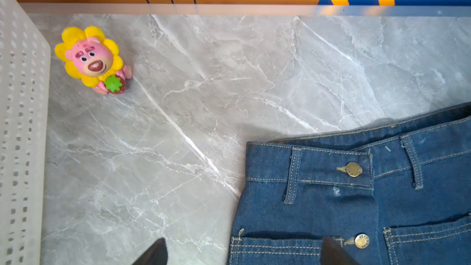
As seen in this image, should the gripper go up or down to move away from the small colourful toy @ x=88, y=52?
down

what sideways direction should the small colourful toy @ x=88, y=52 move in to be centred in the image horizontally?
right

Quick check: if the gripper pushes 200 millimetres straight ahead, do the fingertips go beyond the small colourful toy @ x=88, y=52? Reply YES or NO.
YES

